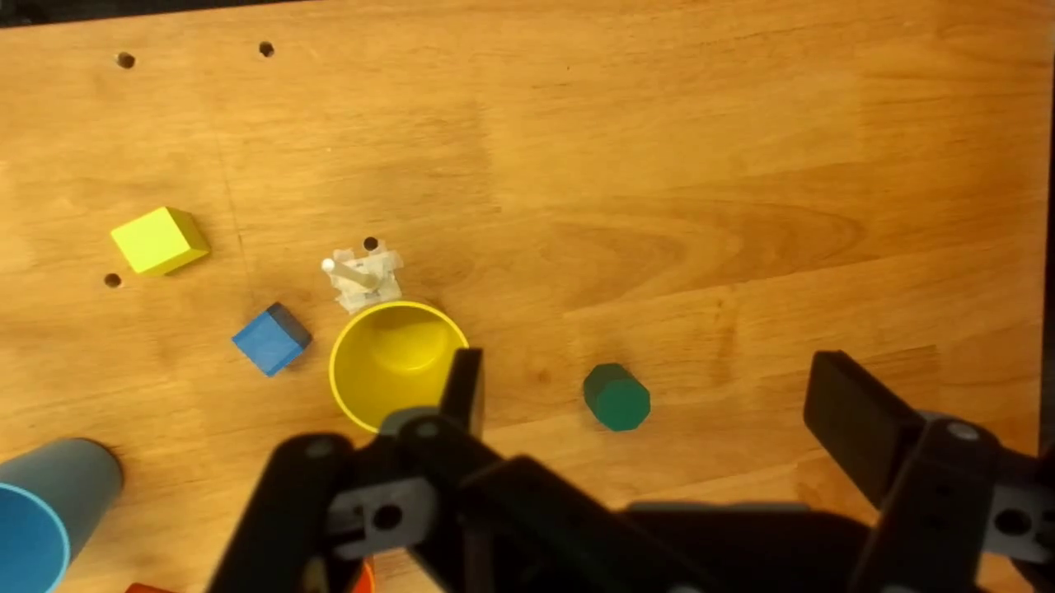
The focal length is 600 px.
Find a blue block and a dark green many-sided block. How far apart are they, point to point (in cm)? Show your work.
Blue block: at (273, 340), depth ≈ 37.4 cm
Dark green many-sided block: at (616, 396), depth ≈ 40.6 cm
Difference in the image plane ≈ 22.1 cm
Depth difference = 40.6 - 37.4 = 3.2 cm
Straight-line distance = √(difference in the image plane² + depth difference²) = √(22.1² + 3.2²) = 22.3 cm
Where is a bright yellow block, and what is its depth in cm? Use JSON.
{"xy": [159, 240], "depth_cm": 35.4}
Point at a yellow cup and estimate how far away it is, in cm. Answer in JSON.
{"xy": [397, 344], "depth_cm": 40.6}
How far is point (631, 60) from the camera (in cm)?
40.3
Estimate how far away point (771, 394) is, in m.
0.47
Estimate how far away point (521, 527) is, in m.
0.08
